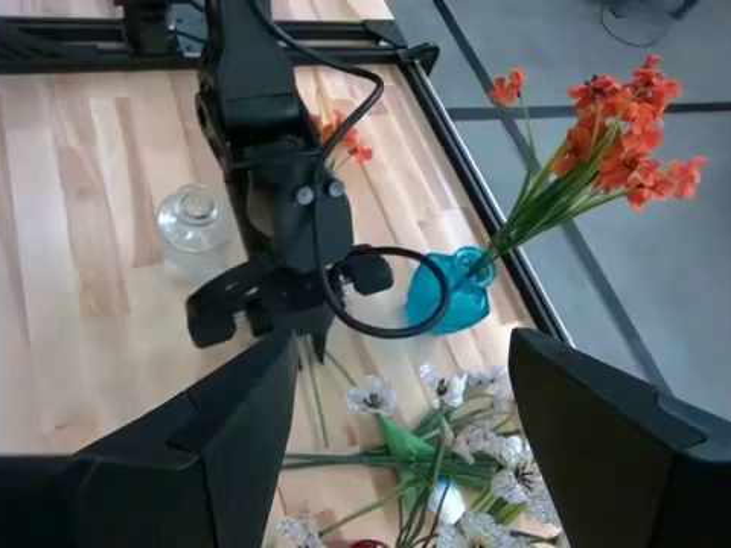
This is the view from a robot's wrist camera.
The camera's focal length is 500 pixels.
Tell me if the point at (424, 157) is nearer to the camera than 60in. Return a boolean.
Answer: True
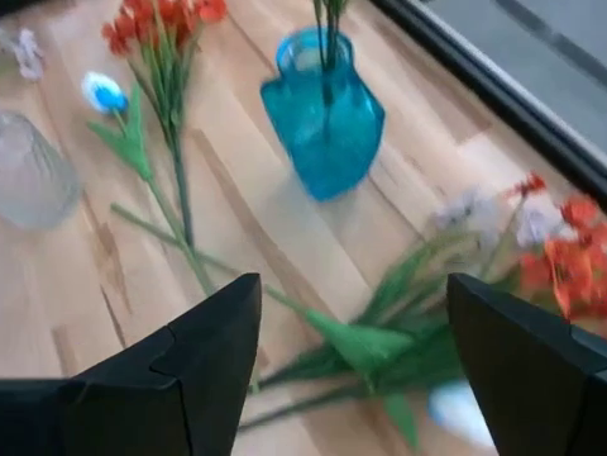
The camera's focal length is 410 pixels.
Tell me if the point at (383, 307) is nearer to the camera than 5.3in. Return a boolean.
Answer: False
